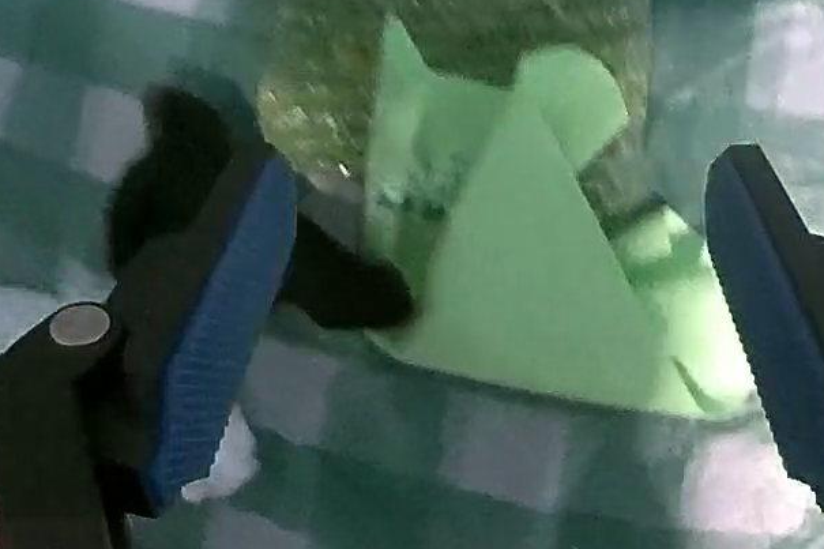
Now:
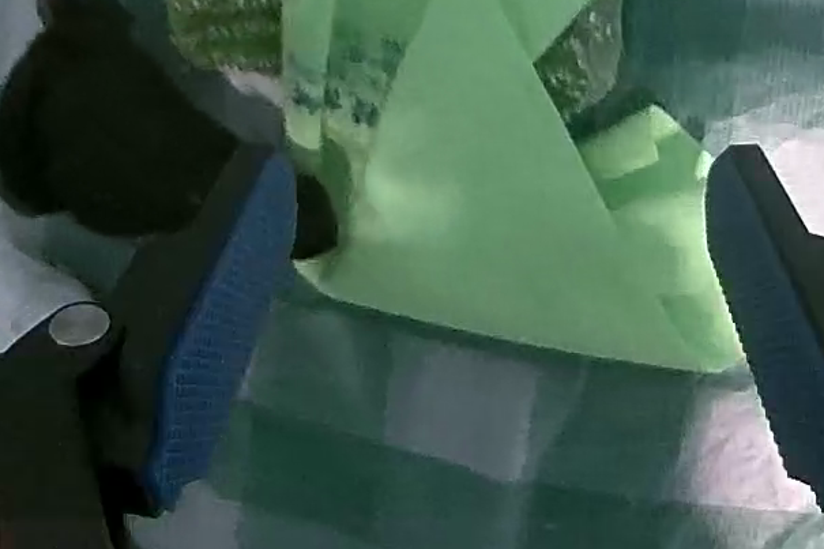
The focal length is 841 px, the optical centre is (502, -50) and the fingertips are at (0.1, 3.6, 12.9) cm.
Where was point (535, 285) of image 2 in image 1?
[570, 349]
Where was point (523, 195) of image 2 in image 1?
[562, 278]
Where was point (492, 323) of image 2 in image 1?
[532, 380]
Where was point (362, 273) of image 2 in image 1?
[426, 340]
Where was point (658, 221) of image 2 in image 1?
[671, 300]
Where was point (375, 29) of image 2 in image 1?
[444, 147]
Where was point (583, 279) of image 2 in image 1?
[609, 345]
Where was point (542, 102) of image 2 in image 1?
[581, 206]
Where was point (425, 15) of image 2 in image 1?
[488, 138]
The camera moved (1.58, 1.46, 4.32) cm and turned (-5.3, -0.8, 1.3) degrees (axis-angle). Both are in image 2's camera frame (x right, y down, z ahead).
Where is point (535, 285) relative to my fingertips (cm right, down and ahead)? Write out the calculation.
Match in image 1: (570, 349)
Lens distortion: too large to triangulate
Depth by eye: about 15.7 cm
Right of the camera: about 0.7 cm
Down from the camera: about 6.6 cm
Offset = (right, down, depth) - fingertips = (0.7, 6.6, 15.7) - (0.1, 3.6, 12.9) = (0.6, 3.0, 2.8) cm
Would the fingertips close on that exact spot? no
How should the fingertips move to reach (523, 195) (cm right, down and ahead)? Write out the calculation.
Match in image 1: (562, 278)
Lens distortion: too large to triangulate
Depth by eye: about 15.7 cm
Right of the camera = (x - centre x) * depth / focal length = (523 - 502) * 15.7 / 841 = 0.4 cm
Down from the camera = (y - centre y) * depth / focal length = (195 - (-50)) * 15.7 / 841 = 4.6 cm
Offset = (right, down, depth) - fingertips = (0.4, 4.6, 15.7) - (0.1, 3.6, 12.9) = (0.3, 1.0, 2.8) cm
Would the fingertips close on that exact spot? no
